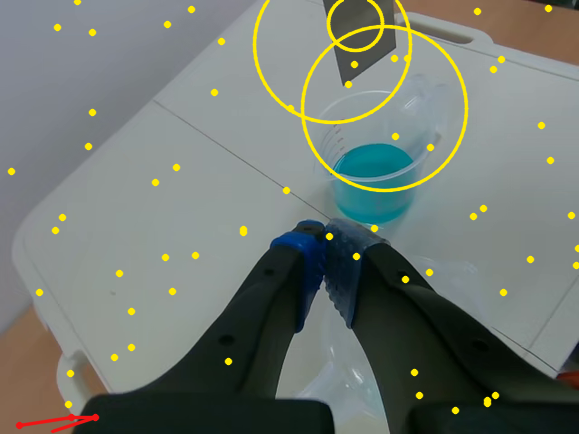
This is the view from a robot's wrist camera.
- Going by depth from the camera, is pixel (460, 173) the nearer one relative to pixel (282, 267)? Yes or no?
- No
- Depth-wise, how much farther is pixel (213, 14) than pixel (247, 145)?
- 24.3 centimetres
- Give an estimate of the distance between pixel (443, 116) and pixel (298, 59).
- 20.2 centimetres
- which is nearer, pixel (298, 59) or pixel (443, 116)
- Pixel (443, 116)
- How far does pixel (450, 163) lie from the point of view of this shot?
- 33.3 centimetres
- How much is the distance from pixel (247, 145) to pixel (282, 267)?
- 34.1 centimetres
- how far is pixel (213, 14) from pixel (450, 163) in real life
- 54.9 centimetres
